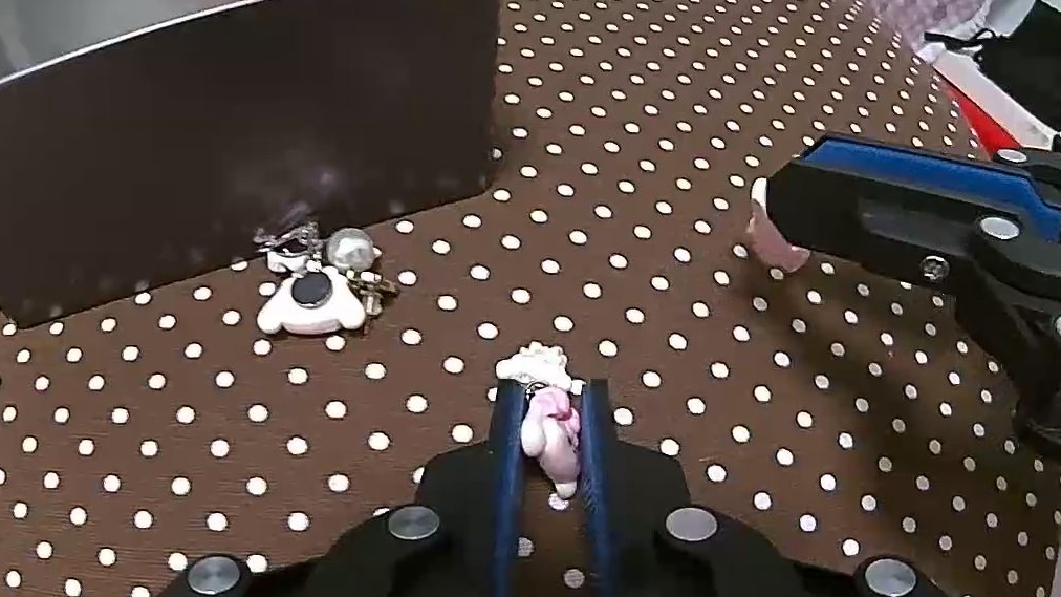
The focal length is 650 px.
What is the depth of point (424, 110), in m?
0.139
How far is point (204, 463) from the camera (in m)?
0.112
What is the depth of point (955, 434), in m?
0.136
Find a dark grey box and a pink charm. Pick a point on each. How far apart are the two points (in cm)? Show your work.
Dark grey box: at (160, 80), depth ≈ 10.2 cm
Pink charm: at (550, 416), depth ≈ 12.0 cm
Difference across the image ≈ 9.6 cm
Depth difference = 12.0 - 10.2 = 1.8 cm
Straight-line distance = √(difference across the image² + depth difference²) = √(9.6² + 1.8²) = 9.8 cm
